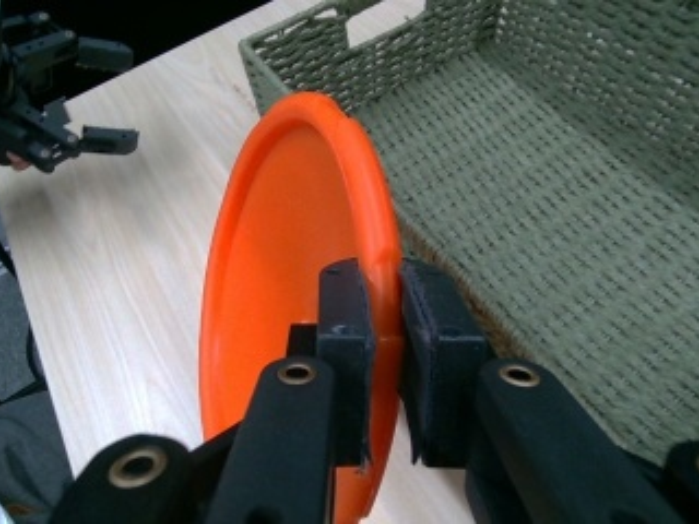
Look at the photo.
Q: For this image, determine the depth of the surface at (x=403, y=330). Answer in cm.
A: 9.2 centimetres.
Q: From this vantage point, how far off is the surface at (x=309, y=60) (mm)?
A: 382 millimetres.
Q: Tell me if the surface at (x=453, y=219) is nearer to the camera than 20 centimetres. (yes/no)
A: No.
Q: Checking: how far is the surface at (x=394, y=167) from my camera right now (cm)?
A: 41.6 centimetres.
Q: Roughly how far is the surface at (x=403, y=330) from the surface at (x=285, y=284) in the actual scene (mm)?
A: 125 millimetres.
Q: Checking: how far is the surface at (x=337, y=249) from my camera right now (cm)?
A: 17.7 centimetres.
